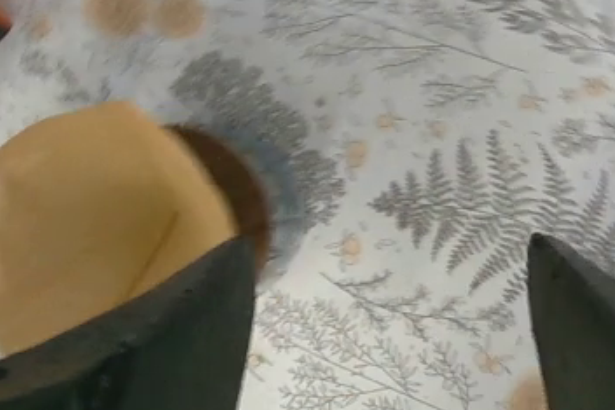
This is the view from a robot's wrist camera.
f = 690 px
> Tell me how much farther the gripper must advance to line up with the brown paper coffee filter seen at 95,205. Reply in plain English.
Roughly 0.083 meters ahead of the tips.
> how far is the brown paper coffee filter seen at 95,205 off the gripper centerline, left or right? Reply in plain English.
Estimate: 0.118 meters to the left.
